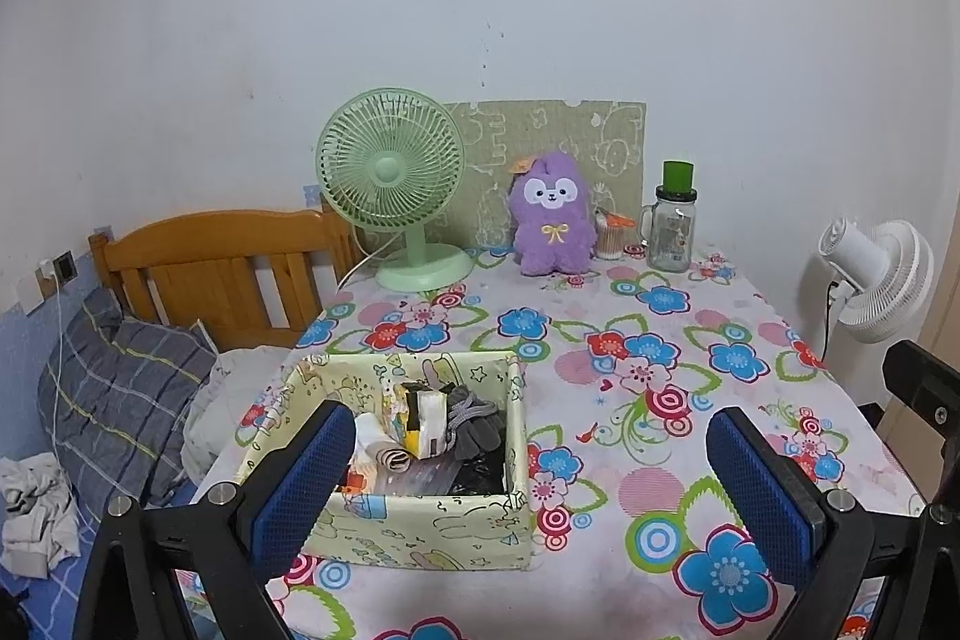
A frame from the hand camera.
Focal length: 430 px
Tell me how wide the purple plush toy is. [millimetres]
127
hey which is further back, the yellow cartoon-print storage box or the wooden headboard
wooden headboard
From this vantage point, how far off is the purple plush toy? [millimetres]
710
